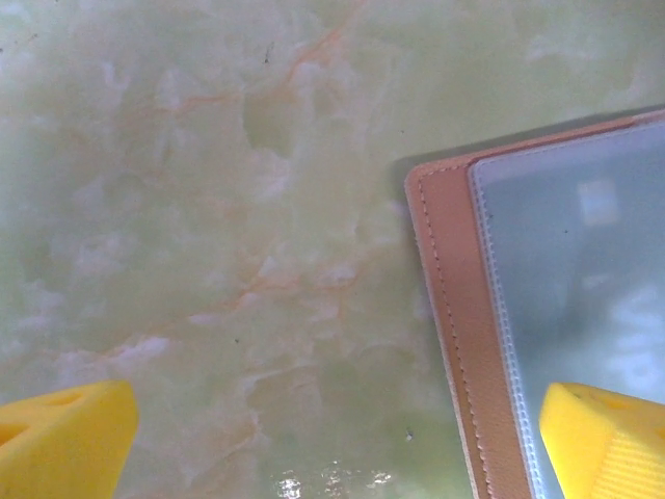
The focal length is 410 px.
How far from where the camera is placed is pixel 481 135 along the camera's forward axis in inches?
4.36

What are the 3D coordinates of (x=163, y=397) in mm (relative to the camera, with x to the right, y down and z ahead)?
(-49, 43, 117)

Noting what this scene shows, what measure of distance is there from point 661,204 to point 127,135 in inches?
5.66

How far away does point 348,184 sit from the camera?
0.373 ft

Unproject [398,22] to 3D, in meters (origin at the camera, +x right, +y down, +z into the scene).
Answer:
(0.018, -0.063, 0.113)

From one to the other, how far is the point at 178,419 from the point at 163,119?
0.087 m

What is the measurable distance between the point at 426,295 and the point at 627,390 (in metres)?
0.053

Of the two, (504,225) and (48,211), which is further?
(48,211)

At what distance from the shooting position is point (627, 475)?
0.065 metres

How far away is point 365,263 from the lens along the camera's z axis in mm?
113

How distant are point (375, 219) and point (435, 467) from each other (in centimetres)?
6.9

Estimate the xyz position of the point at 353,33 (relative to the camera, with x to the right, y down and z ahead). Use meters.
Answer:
(0.006, -0.061, 0.114)

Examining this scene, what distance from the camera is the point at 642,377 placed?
0.099 metres

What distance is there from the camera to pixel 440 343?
11.1 centimetres

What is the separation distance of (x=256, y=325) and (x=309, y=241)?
1.10 inches

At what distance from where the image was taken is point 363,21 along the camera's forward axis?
0.375 ft

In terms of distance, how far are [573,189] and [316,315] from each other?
73 mm

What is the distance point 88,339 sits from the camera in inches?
4.70

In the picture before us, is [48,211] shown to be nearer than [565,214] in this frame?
No

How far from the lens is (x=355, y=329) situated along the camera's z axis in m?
0.113
